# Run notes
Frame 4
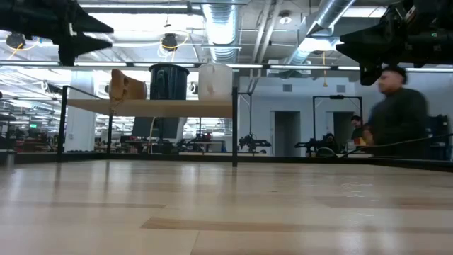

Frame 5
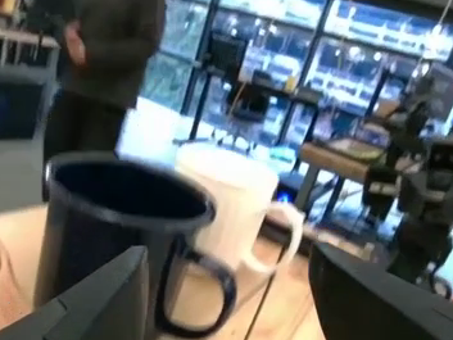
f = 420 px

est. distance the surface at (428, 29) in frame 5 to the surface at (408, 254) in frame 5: 400.2 cm
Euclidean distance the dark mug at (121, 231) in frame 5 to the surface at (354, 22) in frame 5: 455.8 cm
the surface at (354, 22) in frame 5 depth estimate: 430.4 cm
